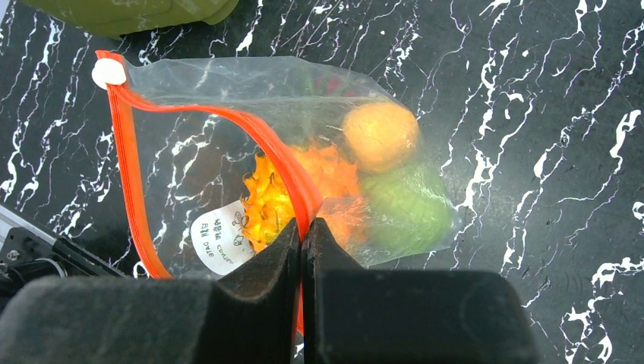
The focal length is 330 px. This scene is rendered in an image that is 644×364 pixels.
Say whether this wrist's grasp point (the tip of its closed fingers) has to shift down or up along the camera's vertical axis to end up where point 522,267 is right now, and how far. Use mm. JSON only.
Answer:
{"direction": "down", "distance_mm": 70}

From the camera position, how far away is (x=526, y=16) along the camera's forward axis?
35.2 centimetres

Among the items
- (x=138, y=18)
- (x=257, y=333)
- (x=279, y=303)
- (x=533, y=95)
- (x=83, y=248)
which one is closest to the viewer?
(x=257, y=333)

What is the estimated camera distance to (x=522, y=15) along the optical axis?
352 millimetres

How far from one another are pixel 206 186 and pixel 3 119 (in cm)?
34.8

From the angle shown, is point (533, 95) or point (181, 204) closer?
point (533, 95)

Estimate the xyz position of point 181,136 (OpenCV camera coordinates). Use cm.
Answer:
(-18.3, -6.3, 42.7)

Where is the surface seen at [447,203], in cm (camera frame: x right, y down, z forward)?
(13.7, 2.0, 35.9)

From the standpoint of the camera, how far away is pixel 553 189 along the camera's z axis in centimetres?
34.3

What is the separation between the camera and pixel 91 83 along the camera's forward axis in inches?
17.96

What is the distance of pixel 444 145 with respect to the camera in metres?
0.365

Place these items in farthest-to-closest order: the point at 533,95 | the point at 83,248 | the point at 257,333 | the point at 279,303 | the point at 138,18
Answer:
the point at 83,248 → the point at 138,18 → the point at 533,95 → the point at 279,303 → the point at 257,333

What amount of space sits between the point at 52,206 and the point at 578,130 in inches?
26.33

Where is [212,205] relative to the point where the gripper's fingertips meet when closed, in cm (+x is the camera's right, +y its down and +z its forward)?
(-13.1, 0.9, 26.7)

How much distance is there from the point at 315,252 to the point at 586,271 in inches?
14.44

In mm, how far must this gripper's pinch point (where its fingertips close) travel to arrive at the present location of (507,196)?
289

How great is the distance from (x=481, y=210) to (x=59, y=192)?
1.824 ft

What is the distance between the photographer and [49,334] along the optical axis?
0.030 meters

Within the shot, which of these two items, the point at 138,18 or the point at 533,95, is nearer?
the point at 533,95

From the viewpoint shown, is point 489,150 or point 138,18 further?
point 138,18

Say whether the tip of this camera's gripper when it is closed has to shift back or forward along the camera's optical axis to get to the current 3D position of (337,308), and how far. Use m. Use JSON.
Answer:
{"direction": "back", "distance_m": 0.111}

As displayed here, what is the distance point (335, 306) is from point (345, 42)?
0.396 meters

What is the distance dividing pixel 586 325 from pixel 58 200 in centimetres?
67.1

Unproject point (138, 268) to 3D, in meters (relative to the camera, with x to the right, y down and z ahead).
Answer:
(-0.244, 0.110, 0.435)

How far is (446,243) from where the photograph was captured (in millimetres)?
361

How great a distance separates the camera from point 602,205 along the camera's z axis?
33.4cm

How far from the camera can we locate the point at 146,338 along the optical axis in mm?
30
